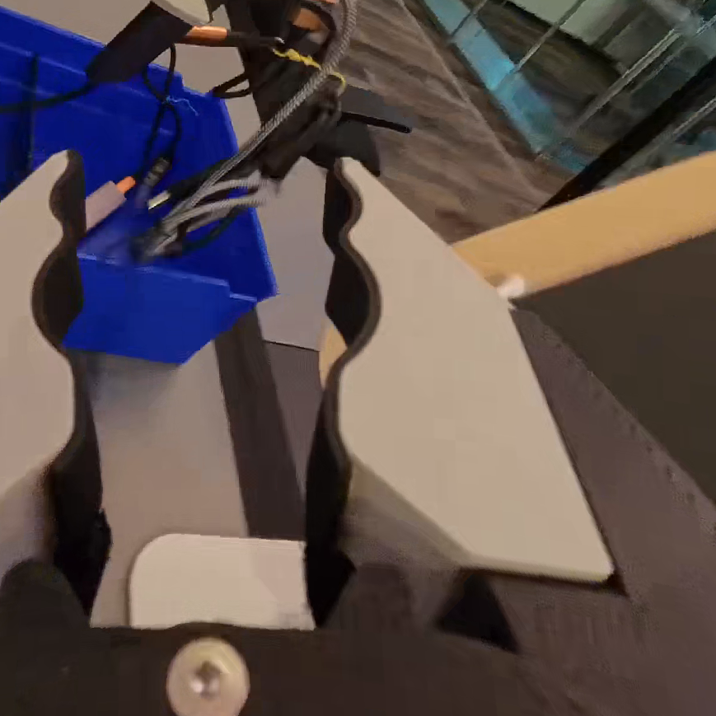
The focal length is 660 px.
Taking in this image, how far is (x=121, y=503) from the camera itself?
374mm

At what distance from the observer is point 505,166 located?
3.373 m

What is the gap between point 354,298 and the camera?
103 mm

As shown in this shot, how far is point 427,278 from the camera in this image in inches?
3.99

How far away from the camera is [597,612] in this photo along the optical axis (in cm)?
7.0

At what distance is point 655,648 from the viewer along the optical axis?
0.068 m

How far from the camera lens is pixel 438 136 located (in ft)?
10.194

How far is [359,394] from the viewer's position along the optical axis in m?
0.083
